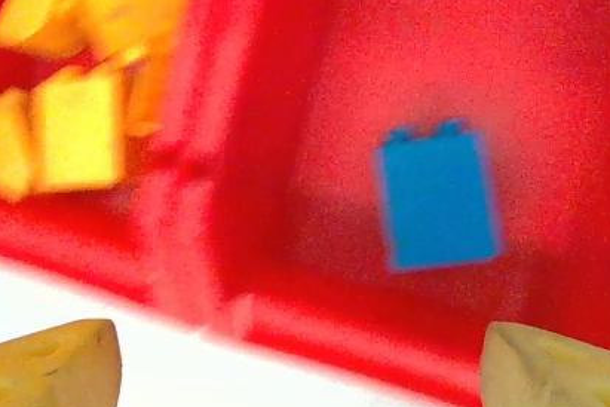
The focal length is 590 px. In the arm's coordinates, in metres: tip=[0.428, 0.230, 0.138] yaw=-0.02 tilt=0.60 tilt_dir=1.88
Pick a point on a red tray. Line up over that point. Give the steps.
Red tray: pixel (266, 305)
Spot straight below the gripper: (370, 267)
Gap right in the image ≈ -0.028 m
Gap up in the image ≈ -0.008 m
Image right, in the arm's axes = (cos(yaw), sin(yaw)) = (cos(-0.02), sin(-0.02)) = (1.000, -0.020)
Image up, in the arm's axes = (-sin(yaw), cos(yaw)) = (0.020, 1.000)
Move = gap right × image right + gap up × image up = -0.028 × (1.000, -0.020) + (-0.008) × (0.020, 1.000) = (-0.028, -0.007) m
Target = tip + move = (0.428, 0.230) + (-0.028, -0.007) = (0.400, 0.223) m
Length of the move = √((-0.028)² + (-0.007)²) = 0.029 m
Lined up before moving (within 0.02 m)? 0.029 ≥ 0.02, so no
